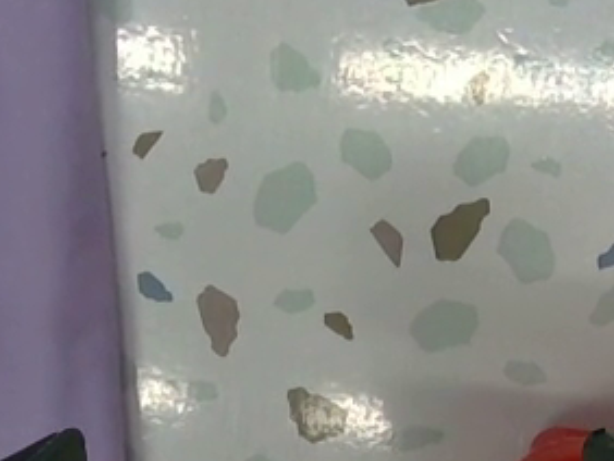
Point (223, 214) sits 250 mm from the camera.
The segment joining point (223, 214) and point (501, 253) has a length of 80 mm.
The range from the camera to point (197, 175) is 250 mm.
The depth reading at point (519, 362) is 242 mm.
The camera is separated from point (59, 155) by 255 mm.
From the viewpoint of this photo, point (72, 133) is 254 mm away.
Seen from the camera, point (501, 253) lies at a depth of 240 mm.
